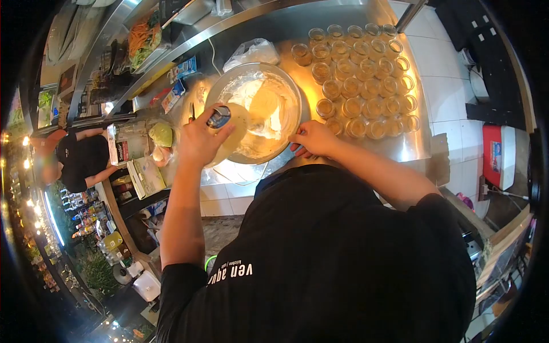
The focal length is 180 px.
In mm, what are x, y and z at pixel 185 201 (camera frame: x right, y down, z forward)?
(-190, 59, 347)

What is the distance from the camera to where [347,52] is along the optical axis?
17.14 inches

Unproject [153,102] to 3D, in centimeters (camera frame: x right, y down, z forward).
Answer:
(-66.2, -39.4, 75.1)

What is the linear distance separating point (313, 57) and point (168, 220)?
24.57 inches

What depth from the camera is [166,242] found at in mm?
313

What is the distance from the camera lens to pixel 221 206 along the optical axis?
1743 millimetres

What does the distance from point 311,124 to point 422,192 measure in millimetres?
312

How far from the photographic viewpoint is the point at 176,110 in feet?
2.40

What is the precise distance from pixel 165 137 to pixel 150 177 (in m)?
0.26

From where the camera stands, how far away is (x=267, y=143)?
57.1 centimetres

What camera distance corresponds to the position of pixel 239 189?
1632mm

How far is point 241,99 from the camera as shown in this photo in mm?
573

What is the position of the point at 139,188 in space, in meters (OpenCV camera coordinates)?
(-0.689, 0.077, 0.717)

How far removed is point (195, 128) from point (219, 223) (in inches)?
56.04

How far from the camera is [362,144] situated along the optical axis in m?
0.54

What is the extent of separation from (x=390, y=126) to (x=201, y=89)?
747mm

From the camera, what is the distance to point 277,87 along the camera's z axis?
1.687ft

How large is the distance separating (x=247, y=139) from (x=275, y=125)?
0.12 meters
